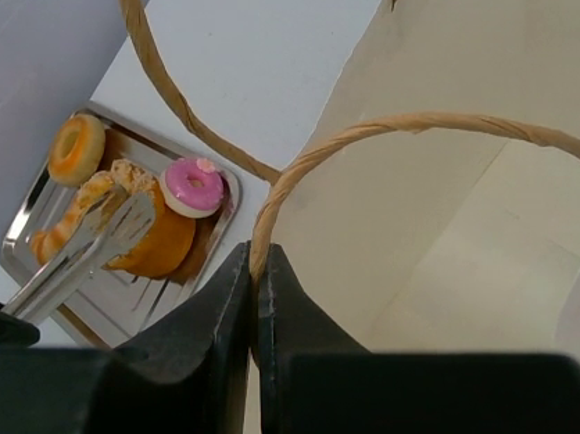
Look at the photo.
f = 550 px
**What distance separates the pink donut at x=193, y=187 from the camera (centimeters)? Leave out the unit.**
56.5

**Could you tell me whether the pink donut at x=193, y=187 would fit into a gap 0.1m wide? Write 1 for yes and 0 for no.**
1

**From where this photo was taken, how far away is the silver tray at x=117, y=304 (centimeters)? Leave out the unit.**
63.0

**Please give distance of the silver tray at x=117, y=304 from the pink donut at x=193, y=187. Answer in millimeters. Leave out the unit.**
179

